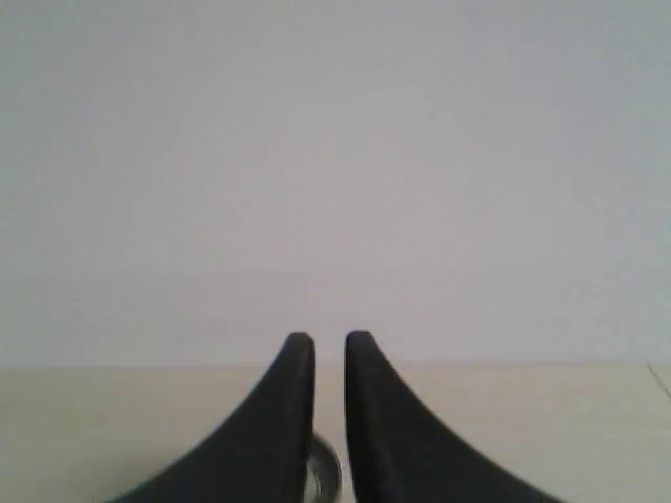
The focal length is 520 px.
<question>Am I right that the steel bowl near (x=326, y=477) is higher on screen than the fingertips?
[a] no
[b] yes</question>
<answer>a</answer>
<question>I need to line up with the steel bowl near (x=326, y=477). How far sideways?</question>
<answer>left: 0.3 cm</answer>
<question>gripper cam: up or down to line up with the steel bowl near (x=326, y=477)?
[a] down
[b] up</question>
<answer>a</answer>
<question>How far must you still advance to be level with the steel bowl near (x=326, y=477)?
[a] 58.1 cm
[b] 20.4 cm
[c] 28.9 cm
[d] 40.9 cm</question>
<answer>c</answer>
